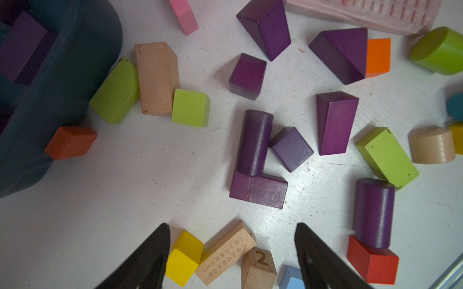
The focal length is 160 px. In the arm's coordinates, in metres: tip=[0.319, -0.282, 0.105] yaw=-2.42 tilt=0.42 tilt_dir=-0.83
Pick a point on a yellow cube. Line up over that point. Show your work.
Yellow cube: pixel (185, 257)
Going straight down, the gripper lands at: (233, 189)
Error right in the image ≈ -0.048 m
Error up in the image ≈ -0.060 m
Image right, in the arm's axes = (cos(yaw), sin(yaw)) = (cos(-2.42), sin(-2.42)) = (-0.751, -0.661)
Image up, in the arm's axes = (-sin(yaw), cos(yaw)) = (0.661, -0.751)
Move = error right * image right + error up * image up = -0.048 * (-0.751, -0.661) + (-0.060) * (0.661, -0.751) = (-0.004, 0.077) m
Target = tip + move = (0.319, -0.282) + (-0.004, 0.077) = (0.315, -0.205) m
Distance to move = sqrt((-0.004)^2 + 0.077^2) = 0.077 m
Lined up already (within 0.02 m)? 0.077 >= 0.02, so no
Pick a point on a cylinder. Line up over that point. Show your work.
Cylinder: pixel (255, 142)
Going straight down, the gripper lands at: (233, 189)
Error right in the image ≈ 0.022 m
Error up in the image ≈ 0.047 m
Image right, in the arm's axes = (cos(yaw), sin(yaw)) = (cos(-2.42), sin(-2.42)) = (-0.751, -0.661)
Image up, in the arm's axes = (-sin(yaw), cos(yaw)) = (0.661, -0.751)
Move = error right * image right + error up * image up = 0.022 * (-0.751, -0.661) + 0.047 * (0.661, -0.751) = (0.015, -0.050) m
Target = tip + move = (0.319, -0.282) + (0.015, -0.050) = (0.334, -0.332) m
Distance to move = sqrt(0.015^2 + (-0.050)^2) = 0.052 m
Lined up already (within 0.02 m)? 0.052 >= 0.02, so no
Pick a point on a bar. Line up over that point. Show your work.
Bar: pixel (257, 191)
Going straight down, the gripper lands at: (233, 189)
Error right in the image ≈ 0.026 m
Error up in the image ≈ -0.002 m
Image right, in the arm's axes = (cos(yaw), sin(yaw)) = (cos(-2.42), sin(-2.42)) = (-0.751, -0.661)
Image up, in the arm's axes = (-sin(yaw), cos(yaw)) = (0.661, -0.751)
Move = error right * image right + error up * image up = 0.026 * (-0.751, -0.661) + (-0.002) * (0.661, -0.751) = (-0.021, -0.016) m
Target = tip + move = (0.319, -0.282) + (-0.021, -0.016) = (0.298, -0.298) m
Distance to move = sqrt((-0.021)^2 + (-0.016)^2) = 0.026 m
Lined up already (within 0.02 m)? 0.026 >= 0.02, so no
